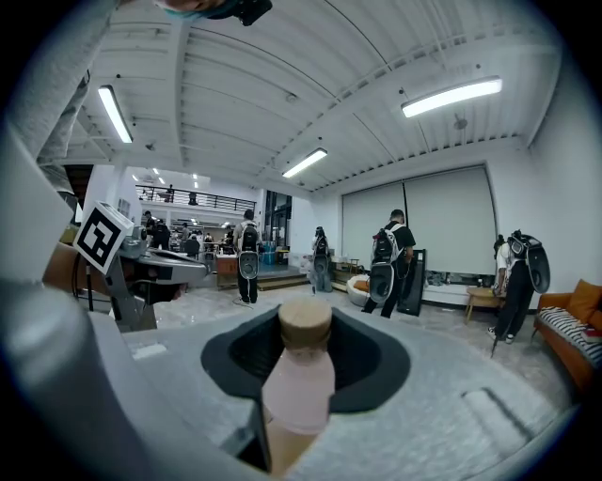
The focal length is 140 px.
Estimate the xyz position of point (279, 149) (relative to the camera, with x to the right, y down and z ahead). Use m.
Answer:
(-0.499, -1.828, 2.707)

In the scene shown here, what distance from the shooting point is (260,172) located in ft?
12.05

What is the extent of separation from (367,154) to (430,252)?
2493 mm

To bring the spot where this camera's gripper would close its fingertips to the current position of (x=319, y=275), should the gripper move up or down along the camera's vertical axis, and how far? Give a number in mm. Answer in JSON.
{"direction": "down", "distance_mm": 958}

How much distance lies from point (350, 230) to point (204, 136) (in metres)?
4.26

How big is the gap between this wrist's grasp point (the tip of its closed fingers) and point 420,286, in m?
2.76

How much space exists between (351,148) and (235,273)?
3900 mm

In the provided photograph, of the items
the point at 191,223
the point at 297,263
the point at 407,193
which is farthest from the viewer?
the point at 191,223

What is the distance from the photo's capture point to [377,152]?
255.9 cm

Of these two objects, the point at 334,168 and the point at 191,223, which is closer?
the point at 334,168

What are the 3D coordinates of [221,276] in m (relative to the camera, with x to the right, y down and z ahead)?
(-2.035, 1.016, 3.160)

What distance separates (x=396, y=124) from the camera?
1.69 m

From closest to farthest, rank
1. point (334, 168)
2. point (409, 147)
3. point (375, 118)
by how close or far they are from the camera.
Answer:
point (375, 118)
point (409, 147)
point (334, 168)

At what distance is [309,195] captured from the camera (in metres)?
5.24

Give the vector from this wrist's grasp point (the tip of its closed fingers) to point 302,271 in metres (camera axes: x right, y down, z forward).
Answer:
(-0.027, 1.180, 4.624)

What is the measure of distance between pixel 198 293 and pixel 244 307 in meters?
1.28

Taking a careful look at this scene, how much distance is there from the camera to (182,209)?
714.8 cm

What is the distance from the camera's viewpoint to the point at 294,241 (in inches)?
236.36

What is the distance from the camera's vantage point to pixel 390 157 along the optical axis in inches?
103.80

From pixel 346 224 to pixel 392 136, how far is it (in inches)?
105.48

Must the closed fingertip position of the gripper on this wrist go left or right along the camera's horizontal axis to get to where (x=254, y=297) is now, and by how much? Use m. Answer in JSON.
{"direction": "left", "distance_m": 0.938}

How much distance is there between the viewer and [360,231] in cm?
384.1

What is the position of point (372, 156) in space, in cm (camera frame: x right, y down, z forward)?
(154.3, -176.9, 271.6)

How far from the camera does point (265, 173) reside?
3648mm

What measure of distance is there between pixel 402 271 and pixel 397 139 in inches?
93.08

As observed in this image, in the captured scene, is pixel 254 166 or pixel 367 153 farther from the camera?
pixel 254 166

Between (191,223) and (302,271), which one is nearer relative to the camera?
(302,271)
